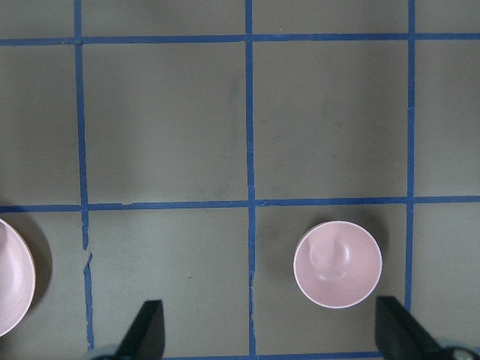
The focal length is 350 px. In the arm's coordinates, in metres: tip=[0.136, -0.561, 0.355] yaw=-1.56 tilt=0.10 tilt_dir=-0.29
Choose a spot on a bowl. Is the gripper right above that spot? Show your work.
Bowl: pixel (337, 260)
Spot straight below the gripper: (244, 219)
Offset right in the picture ≈ 0.136 m
Offset up in the picture ≈ -0.064 m
Picture right, in the arm's axes = (cos(yaw), sin(yaw)) = (cos(-1.56), sin(-1.56)) = (0.011, -1.000)
Picture up, in the arm's axes = (-sin(yaw), cos(yaw)) = (1.000, 0.011)
Move = offset right * picture right + offset up * picture up = 0.136 * (0.011, -1.000) + (-0.064) * (1.000, 0.011) = (-0.063, -0.137) m
Target = tip + move = (0.136, -0.561) + (-0.063, -0.137) = (0.073, -0.698) m
Length of the move = sqrt((-0.063)^2 + (-0.137)^2) = 0.151 m
Lined up (within 0.02 m)? 0.151 >= 0.02, so no
